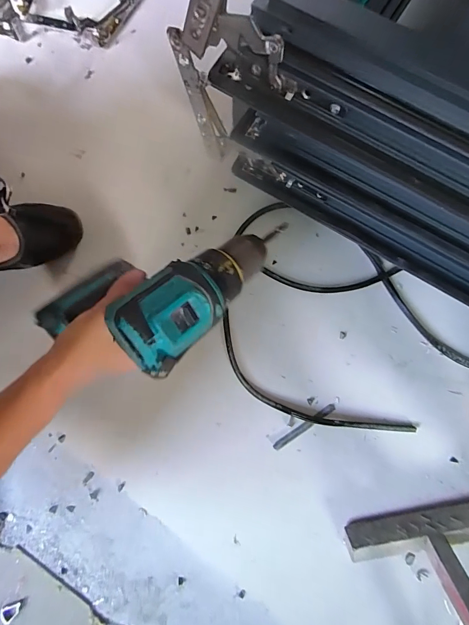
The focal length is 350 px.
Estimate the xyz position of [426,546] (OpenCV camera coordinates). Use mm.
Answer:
(223, 272, 411)

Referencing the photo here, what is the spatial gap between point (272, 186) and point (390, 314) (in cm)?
24.0

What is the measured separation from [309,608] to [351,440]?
0.656 ft

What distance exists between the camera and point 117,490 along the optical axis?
0.451 m

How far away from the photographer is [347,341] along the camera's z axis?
483mm

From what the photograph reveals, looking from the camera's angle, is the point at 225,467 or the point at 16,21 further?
the point at 16,21

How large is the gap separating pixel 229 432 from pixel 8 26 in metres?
0.739

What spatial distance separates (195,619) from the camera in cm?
42.6

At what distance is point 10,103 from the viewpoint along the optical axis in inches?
22.26

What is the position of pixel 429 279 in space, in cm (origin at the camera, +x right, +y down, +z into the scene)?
(21.7, -3.6, 39.4)

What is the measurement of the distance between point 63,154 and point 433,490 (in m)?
0.704

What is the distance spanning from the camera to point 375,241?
40.2 centimetres

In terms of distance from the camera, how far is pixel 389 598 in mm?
424

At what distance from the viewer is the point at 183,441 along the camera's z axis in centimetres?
45.7

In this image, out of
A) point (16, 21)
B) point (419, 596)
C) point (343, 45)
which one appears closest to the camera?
point (343, 45)

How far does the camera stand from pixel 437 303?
1.633 ft

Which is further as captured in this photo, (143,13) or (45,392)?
(143,13)

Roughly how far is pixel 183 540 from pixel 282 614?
146 millimetres

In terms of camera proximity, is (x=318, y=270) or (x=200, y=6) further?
(x=318, y=270)

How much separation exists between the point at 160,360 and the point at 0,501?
0.378 m

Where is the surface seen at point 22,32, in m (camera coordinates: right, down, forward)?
(-0.352, -0.465, 0.588)

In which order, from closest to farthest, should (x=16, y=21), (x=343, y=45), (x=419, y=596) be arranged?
(x=343, y=45), (x=419, y=596), (x=16, y=21)

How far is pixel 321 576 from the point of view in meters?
0.428
